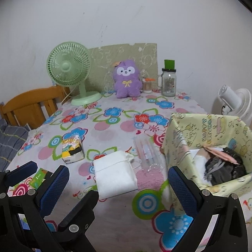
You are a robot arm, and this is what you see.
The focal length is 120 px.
please estimate depth for the purple plush at [127, 79] 0.554 metres
Which is nearer to the camera, would you say: point [149, 159] or the white folded cloth pack at [114, 174]? the white folded cloth pack at [114, 174]
How far away from the viewer does the yellow tissue pack at [71, 150] sit? 0.257 metres
Identify the one closer to the camera: point [38, 74] or the green desk fan at [72, 69]. the green desk fan at [72, 69]
Tell me how far into the scene point [126, 217] sits, measured from the camera. 0.149 metres
